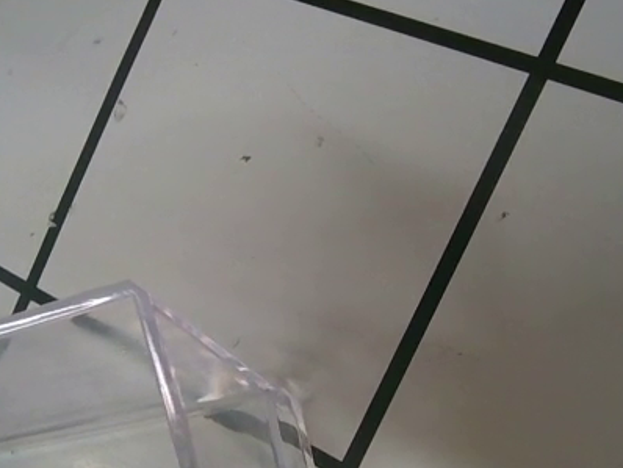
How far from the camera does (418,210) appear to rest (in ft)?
0.474

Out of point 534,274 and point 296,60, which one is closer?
point 534,274

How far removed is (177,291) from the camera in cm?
15.5

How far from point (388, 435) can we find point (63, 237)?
101mm

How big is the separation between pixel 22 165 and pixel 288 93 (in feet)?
0.263

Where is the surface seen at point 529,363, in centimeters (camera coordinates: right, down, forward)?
(4.6, 2.8, 13.3)

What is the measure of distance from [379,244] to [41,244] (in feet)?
0.308

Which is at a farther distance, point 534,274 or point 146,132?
point 146,132

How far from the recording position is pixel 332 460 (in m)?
0.139

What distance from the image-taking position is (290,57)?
158 millimetres

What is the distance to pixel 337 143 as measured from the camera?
0.497 ft

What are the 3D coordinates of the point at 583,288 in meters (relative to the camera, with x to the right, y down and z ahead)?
(0.056, 0.012, 0.134)

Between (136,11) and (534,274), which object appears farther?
(136,11)

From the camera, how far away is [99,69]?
0.171 meters

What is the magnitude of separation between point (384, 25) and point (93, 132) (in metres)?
0.081

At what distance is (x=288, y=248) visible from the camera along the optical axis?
15.0cm

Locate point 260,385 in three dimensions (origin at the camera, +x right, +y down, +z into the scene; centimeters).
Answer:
(-1.2, 3.7, 14.6)

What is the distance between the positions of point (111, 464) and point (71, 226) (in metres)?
0.065

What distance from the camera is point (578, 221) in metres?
0.136

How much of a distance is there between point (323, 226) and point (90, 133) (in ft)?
0.235

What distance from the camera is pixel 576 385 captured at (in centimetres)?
13.1
